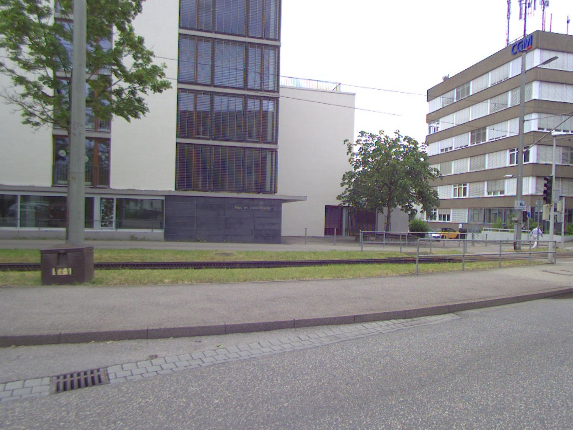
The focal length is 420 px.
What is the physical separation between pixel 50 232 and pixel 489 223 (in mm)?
40397

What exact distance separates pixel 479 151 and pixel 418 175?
31415 millimetres

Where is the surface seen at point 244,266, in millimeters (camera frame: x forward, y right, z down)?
(11480, -1150, 1348)

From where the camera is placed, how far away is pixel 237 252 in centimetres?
1572

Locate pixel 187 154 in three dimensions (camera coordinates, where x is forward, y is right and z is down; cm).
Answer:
(2218, -519, -305)

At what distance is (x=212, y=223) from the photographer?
69.2 ft

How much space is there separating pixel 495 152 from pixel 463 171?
20.7 feet

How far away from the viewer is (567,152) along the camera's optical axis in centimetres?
4572

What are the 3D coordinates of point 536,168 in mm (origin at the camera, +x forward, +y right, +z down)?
(44511, 27231, -4827)

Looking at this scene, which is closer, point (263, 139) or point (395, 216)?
point (263, 139)

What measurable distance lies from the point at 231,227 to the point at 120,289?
45.3 ft

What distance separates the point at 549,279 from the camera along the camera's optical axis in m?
10.2

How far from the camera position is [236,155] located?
22837 millimetres

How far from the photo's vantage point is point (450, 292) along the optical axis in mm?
7996

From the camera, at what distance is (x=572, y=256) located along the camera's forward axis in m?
18.4

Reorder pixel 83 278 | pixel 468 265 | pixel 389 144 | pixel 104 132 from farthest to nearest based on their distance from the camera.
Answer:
1. pixel 389 144
2. pixel 104 132
3. pixel 468 265
4. pixel 83 278

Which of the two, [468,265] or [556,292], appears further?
[468,265]

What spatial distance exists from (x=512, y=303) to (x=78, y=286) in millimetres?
7975

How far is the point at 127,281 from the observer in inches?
324

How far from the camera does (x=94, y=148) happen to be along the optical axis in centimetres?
2129

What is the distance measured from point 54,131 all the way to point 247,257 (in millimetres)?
12803

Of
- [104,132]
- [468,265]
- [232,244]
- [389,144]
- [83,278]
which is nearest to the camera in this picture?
[83,278]

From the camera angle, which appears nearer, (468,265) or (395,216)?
(468,265)
